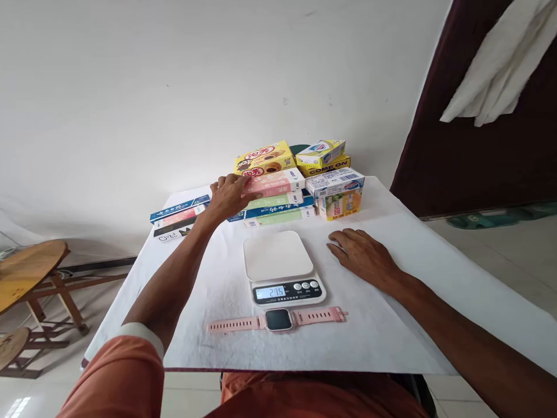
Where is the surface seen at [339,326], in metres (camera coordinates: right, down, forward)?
(0.091, 0.241, 0.323)

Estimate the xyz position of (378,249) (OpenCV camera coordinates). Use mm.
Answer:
(166, 92, 370)

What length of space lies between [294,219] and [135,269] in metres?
0.488

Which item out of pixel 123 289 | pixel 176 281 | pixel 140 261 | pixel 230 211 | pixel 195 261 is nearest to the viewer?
pixel 176 281

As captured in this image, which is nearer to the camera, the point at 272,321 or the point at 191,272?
the point at 191,272

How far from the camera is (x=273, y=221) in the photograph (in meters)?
0.511

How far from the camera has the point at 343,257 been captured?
1.294 feet

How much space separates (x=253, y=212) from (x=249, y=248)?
125 mm

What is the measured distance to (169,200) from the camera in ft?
2.372

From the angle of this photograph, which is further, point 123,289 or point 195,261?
point 123,289

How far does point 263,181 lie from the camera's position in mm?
423

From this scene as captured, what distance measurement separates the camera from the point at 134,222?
3.401 ft

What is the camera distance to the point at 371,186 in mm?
553

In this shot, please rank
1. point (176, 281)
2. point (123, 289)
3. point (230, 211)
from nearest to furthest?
point (176, 281) → point (230, 211) → point (123, 289)

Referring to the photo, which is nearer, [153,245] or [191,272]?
[191,272]

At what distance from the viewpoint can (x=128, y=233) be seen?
1084mm

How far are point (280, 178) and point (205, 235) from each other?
0.231m

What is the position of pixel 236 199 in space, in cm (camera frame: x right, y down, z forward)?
(-8.2, -2.6, 35.2)

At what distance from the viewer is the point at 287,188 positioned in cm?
42.5

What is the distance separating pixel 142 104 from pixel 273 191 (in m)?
0.656

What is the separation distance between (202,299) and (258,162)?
42.1 cm

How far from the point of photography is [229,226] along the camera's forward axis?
0.537m

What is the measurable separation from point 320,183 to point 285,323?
33.8 cm
